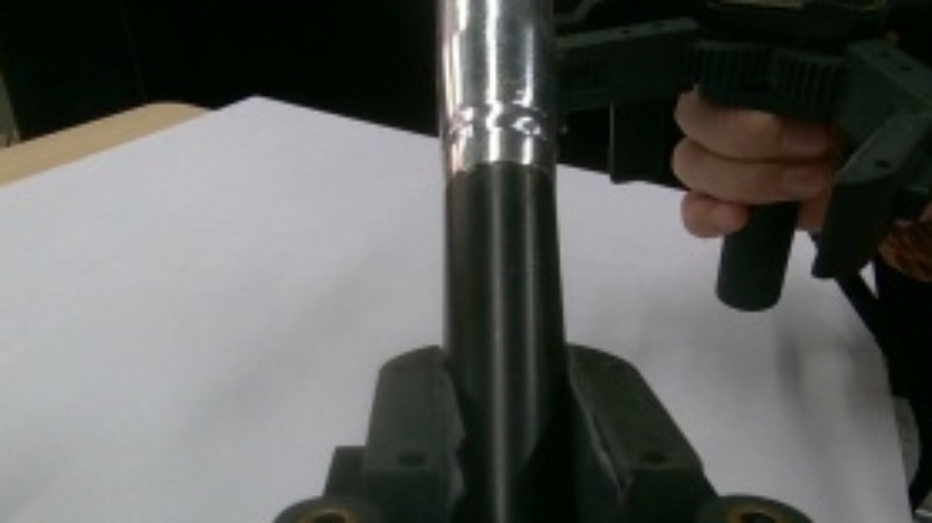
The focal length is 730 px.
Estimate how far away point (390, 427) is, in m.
0.081
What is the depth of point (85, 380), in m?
0.291
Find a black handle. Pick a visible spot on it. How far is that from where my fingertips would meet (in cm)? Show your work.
Where the fingertips would meet: at (495, 410), depth ≈ 11.4 cm
Black handle: at (755, 253), depth ≈ 26.0 cm
Forward = object depth - fingertip depth = 26.0 - 11.4 = 14.6 cm
Right of the fingertips ≈ 10.6 cm
Down from the fingertips ≈ -4.6 cm
Straight-line distance = sqrt(forward^2 + right^2 + down^2) = sqrt(14.6^2 + 10.6^2 + (-4.6)^2) = 18.6 cm
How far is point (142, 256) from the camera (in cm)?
38.1
